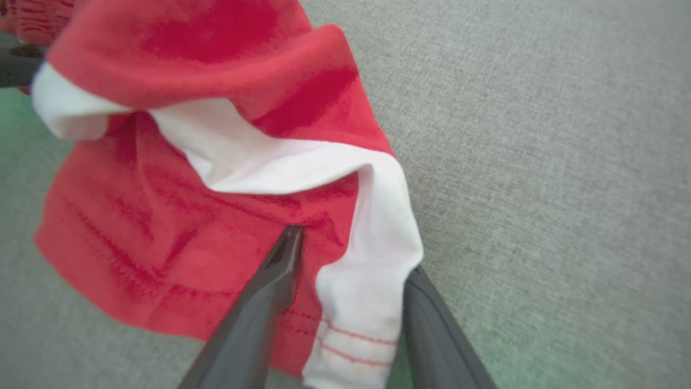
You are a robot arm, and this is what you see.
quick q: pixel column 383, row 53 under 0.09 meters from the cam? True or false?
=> false
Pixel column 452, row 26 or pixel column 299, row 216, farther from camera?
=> pixel column 452, row 26
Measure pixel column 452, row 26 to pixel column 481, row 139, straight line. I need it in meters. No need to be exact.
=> roughly 0.08 meters
